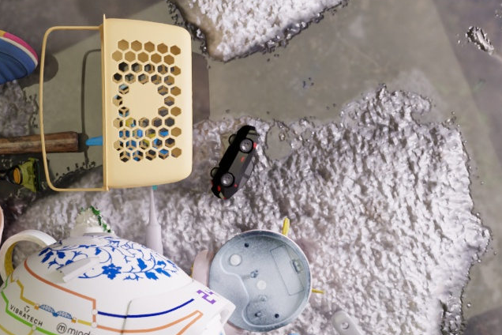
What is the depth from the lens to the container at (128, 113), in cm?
80.8
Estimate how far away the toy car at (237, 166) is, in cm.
84.7
